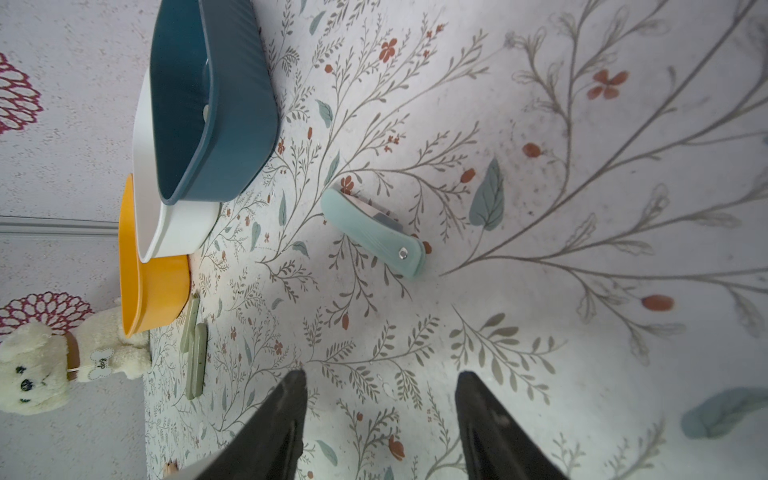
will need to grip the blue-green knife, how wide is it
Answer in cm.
2.5
